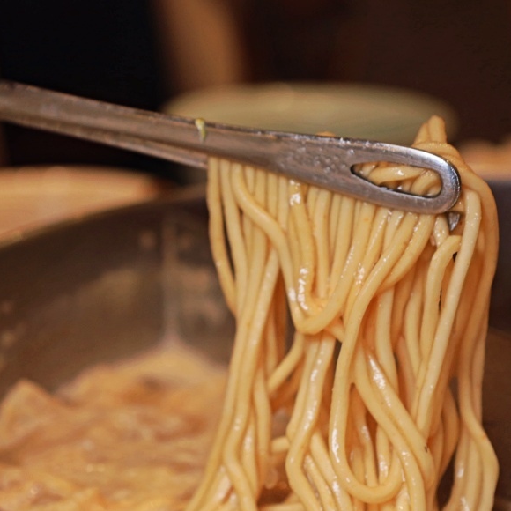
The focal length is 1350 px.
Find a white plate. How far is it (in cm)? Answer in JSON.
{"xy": [18, 201], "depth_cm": 66.6}
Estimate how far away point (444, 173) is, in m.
0.39
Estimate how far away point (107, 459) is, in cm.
47.4
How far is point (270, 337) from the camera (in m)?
0.43
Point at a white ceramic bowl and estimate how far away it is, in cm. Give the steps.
Pixel: (316, 108)
Edges: (168, 103), (454, 116)
Size in the image = √((454 − 168)² + (116 − 103)²) = 286 px
Physical size ≈ 16.2 cm
Distance from the camera = focal length × physical size / size in the image = 1350 × 16.2 / 286 = 76.5 cm
